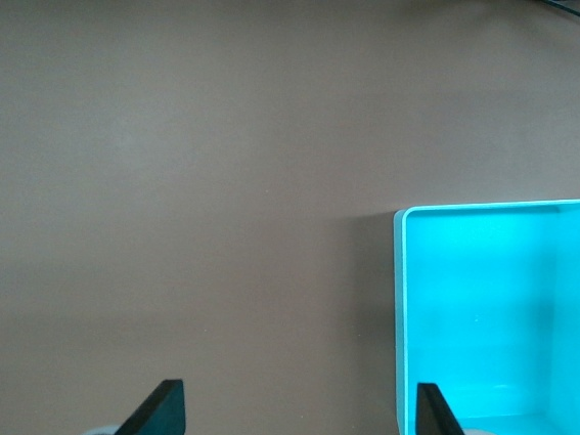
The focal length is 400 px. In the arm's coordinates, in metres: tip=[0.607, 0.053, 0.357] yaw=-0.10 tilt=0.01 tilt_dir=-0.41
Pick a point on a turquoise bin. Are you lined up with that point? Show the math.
Turquoise bin: pixel (507, 286)
Where the gripper would land: (315, 259)
Gap right in the image ≈ 0.260 m
Gap up in the image ≈ -0.041 m
Image right, in the arm's axes = (cos(yaw), sin(yaw)) = (cos(-0.10), sin(-0.10)) = (0.995, -0.100)
Image up, in the arm's axes = (-sin(yaw), cos(yaw)) = (0.100, 0.995)
Move = gap right * image right + gap up * image up = 0.260 * (0.995, -0.100) + (-0.041) * (0.100, 0.995) = (0.255, -0.067) m
Goal = tip + move = (0.607, 0.053) + (0.255, -0.067) = (0.862, -0.014) m
Distance to move = sqrt(0.255^2 + (-0.067)^2) = 0.264 m
Lined up (within 0.02 m)? 0.264 >= 0.02, so no
